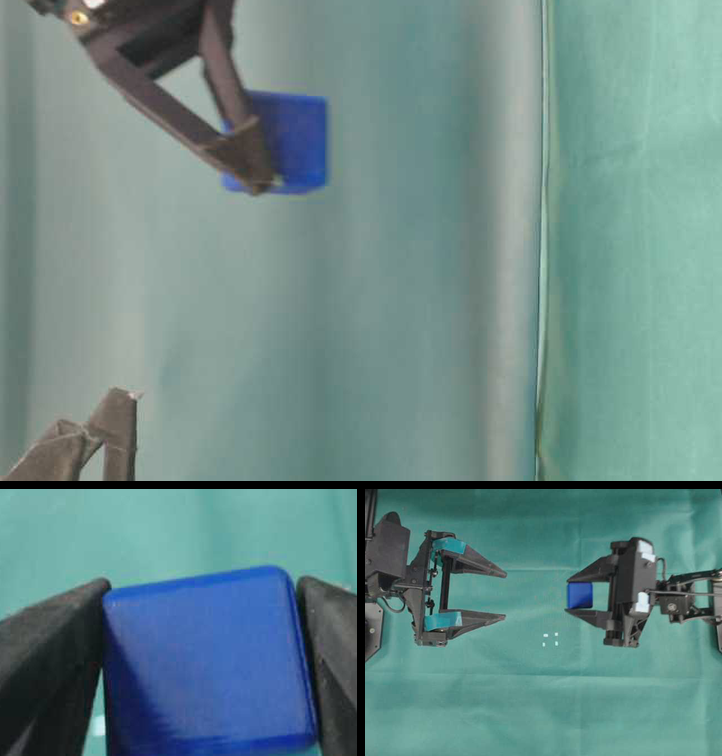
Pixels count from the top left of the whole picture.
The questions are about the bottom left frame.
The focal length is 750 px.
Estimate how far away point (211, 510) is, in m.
0.445
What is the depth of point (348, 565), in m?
0.444
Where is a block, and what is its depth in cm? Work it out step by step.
Pixel: (207, 665)
Endpoints: (104, 685), (303, 656)
Apparent span = sqrt((303 - 104)^2 + (685 - 656)^2) = 201 px
Actual span: about 3.8 cm
Depth = focal length * actual span / apparent span = 750 * 3.8 / 201 = 14.2 cm
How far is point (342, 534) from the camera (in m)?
0.452
